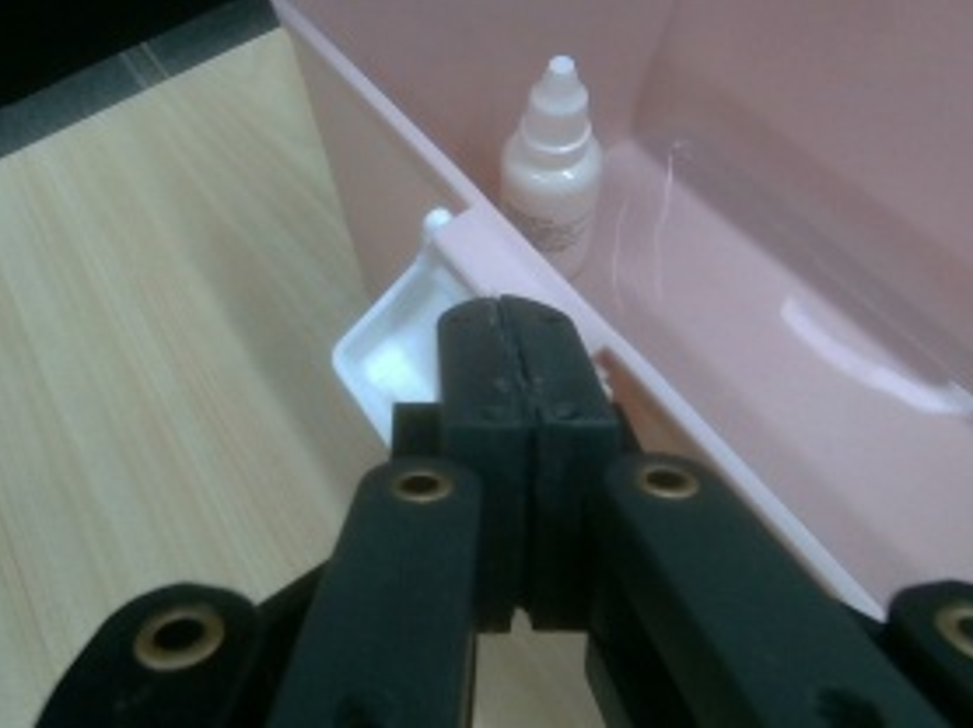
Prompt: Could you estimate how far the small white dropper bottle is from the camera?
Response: 0.217 m.

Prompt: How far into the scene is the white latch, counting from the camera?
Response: 0.136 m.

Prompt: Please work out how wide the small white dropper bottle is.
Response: 0.028 m.

